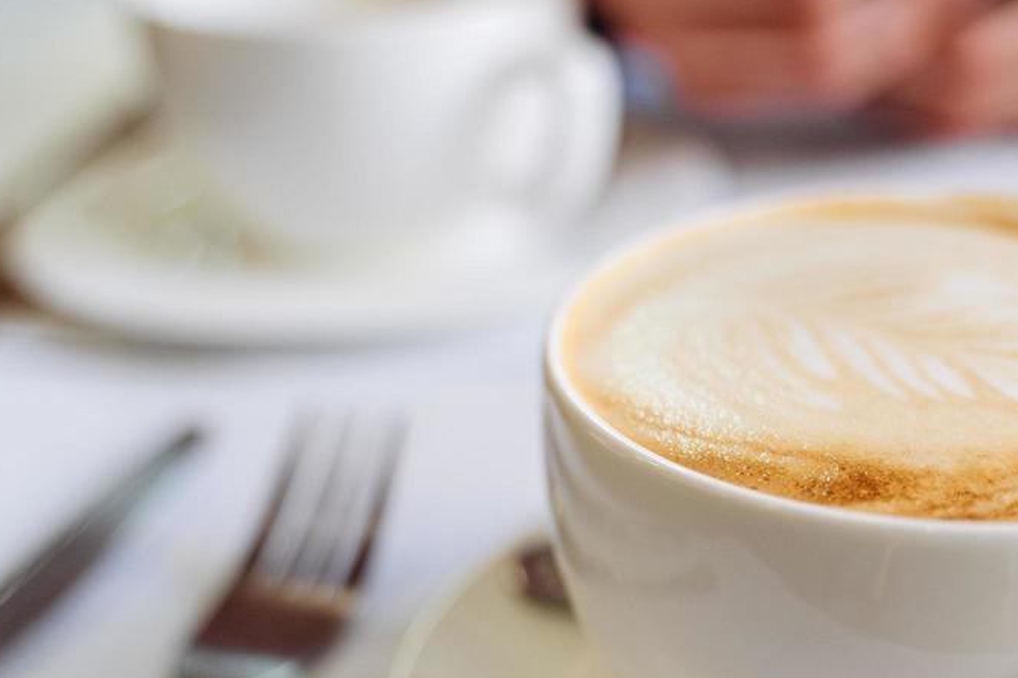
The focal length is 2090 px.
Q: How far off is pixel (312, 628) from whoever took this picture? Report lengths in meters.
A: 0.368
Q: How far off is the white coffee cup at (976, 668) from whoever took this picture? Report lengths in meters.
A: 0.277
Q: How far off is pixel (871, 330) from whoever took this picture? Report lengths in meters.
A: 0.331
Q: How far off is the second white cup at (381, 73) from whoever took this picture? Report lengths in meters.
A: 0.479
Q: How far off is pixel (472, 190) from whoever took this picture? Report lengths in meters.
A: 0.504
Q: How far off is pixel (527, 79) from whoever took this picture? Report lengths in meters.
A: 0.499
